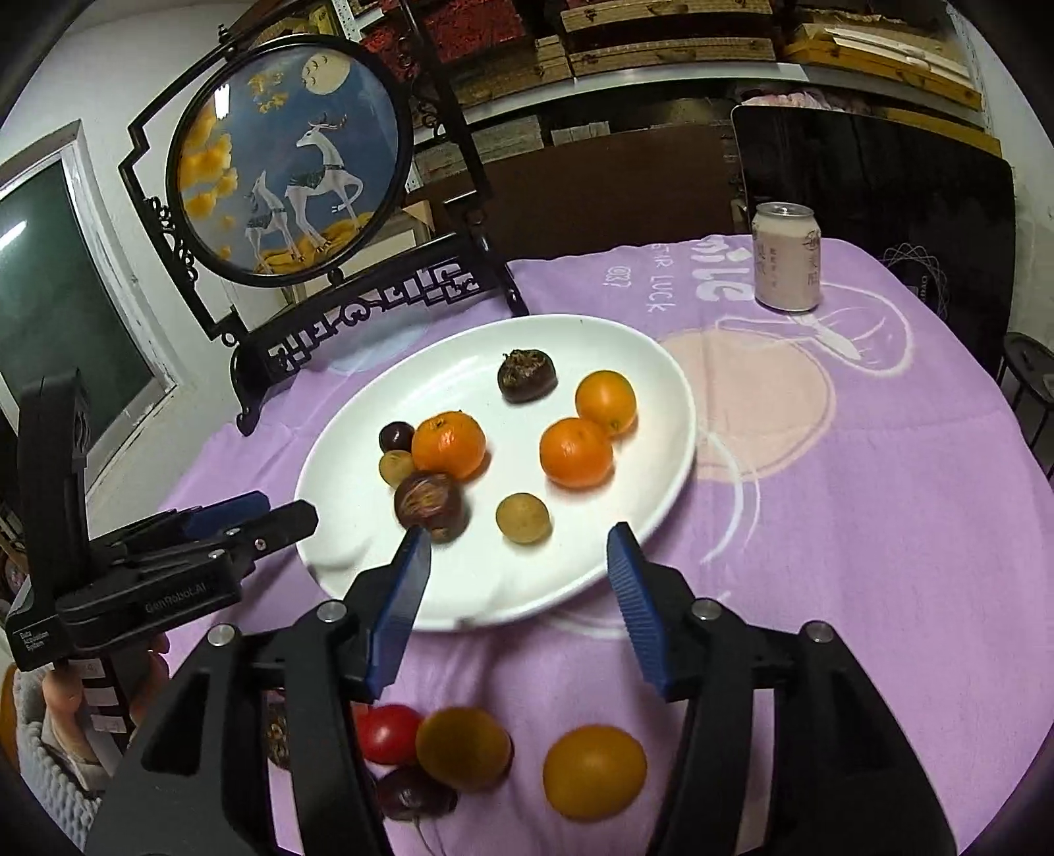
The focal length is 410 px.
the orange near (576, 453) grasp width: 0.038 meters
the white plate depth from viewpoint: 0.189 meters
distance from the white plate near (485, 581) to the orange near (576, 453): 0.078 meters
